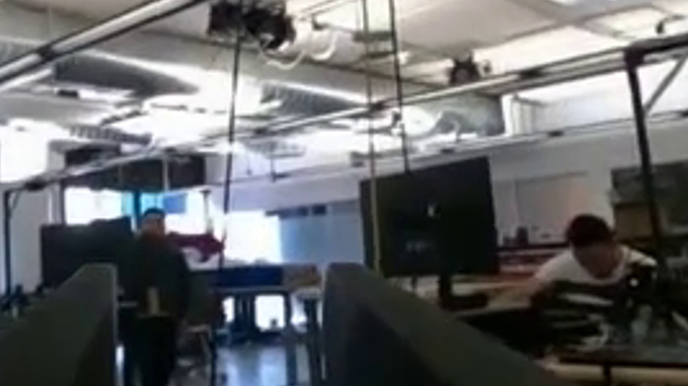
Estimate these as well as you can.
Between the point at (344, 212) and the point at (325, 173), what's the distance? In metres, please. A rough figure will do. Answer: Roughly 0.3 meters.
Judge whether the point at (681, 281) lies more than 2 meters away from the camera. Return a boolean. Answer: True
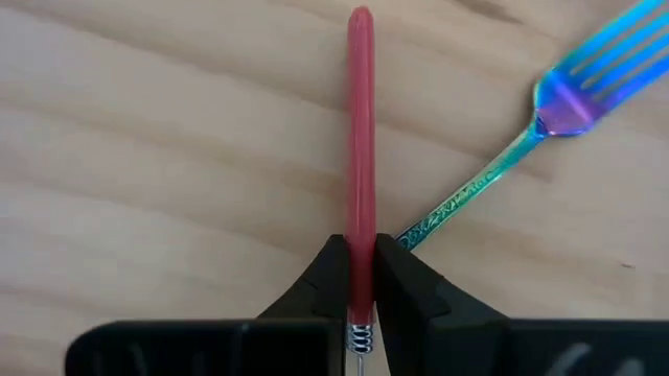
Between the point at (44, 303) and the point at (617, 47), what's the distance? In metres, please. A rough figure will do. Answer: Roughly 0.2 meters.
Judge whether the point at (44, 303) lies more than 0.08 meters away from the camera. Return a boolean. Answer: True
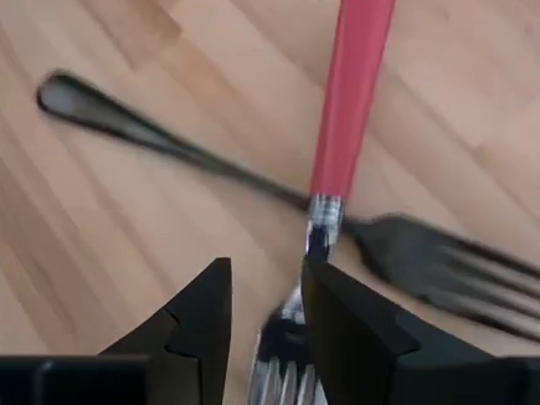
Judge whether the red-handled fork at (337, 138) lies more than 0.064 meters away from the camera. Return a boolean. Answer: True
